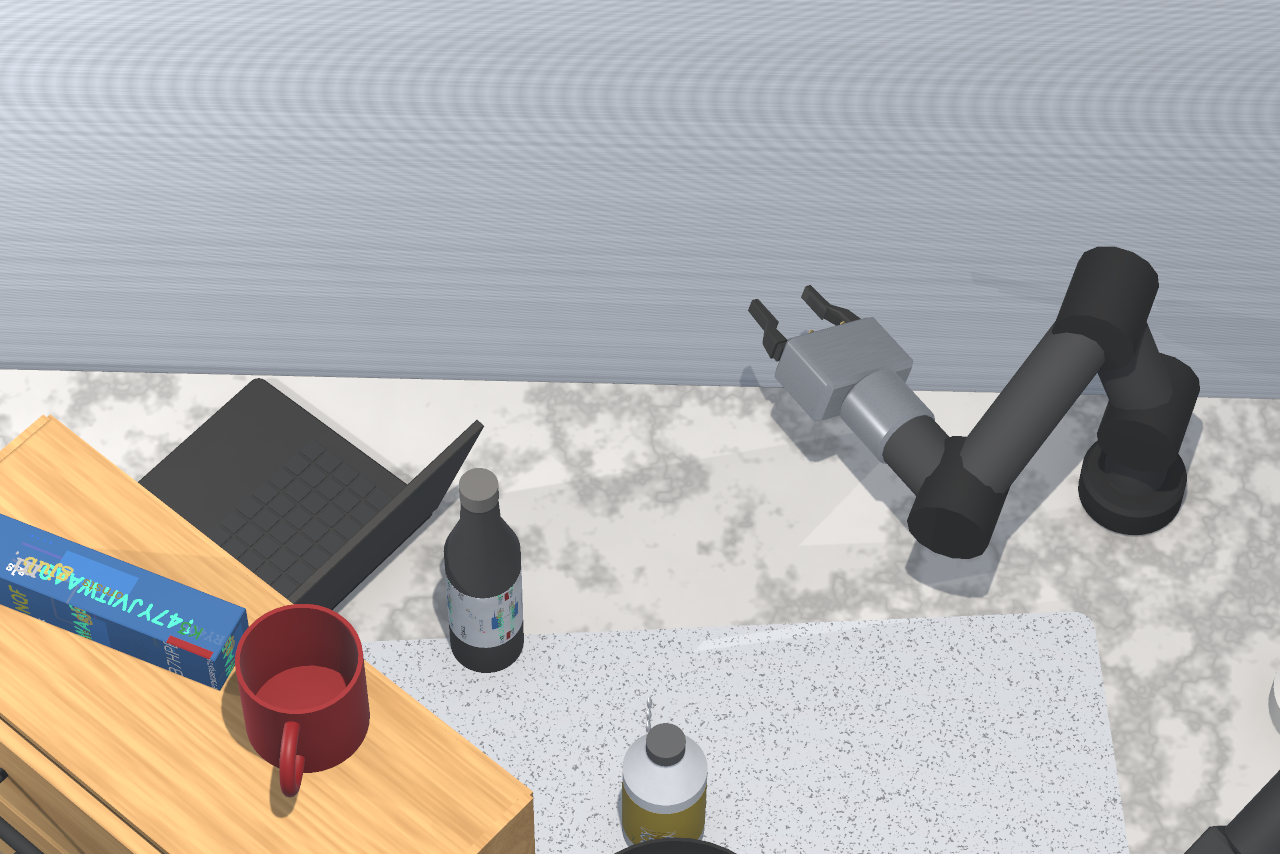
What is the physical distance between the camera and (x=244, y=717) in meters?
2.18

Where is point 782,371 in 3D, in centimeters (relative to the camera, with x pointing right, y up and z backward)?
(11.5, 4.5, -275.5)

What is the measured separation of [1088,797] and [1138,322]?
379 mm

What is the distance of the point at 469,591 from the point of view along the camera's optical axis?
2.65 meters

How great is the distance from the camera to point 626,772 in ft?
8.48

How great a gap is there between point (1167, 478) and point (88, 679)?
1.00m

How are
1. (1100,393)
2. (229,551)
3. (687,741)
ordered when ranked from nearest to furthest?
(687,741) → (229,551) → (1100,393)

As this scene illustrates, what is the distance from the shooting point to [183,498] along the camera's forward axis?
2829 millimetres

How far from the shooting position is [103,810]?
7.160 feet

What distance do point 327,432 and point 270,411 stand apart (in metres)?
0.05

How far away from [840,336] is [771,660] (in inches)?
10.59

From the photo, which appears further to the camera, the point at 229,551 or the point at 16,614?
the point at 229,551

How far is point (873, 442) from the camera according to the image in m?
2.71

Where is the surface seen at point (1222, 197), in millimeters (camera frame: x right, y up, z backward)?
(484, 191, -2827)

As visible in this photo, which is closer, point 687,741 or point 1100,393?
point 687,741

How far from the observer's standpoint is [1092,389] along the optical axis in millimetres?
3058

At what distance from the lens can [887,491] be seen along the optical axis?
2.85 metres

